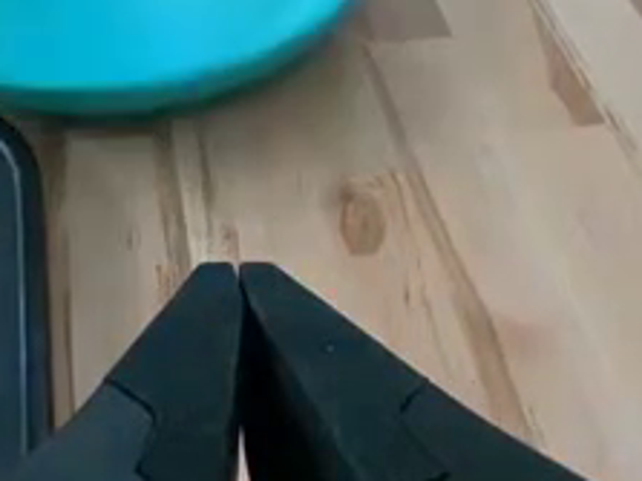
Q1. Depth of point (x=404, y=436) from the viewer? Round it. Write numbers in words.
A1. Seven centimetres

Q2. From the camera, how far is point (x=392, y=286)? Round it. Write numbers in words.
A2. Thirty-five centimetres

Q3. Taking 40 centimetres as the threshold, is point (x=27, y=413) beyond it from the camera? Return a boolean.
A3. False

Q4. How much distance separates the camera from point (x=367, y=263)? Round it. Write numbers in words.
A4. Thirty-five centimetres

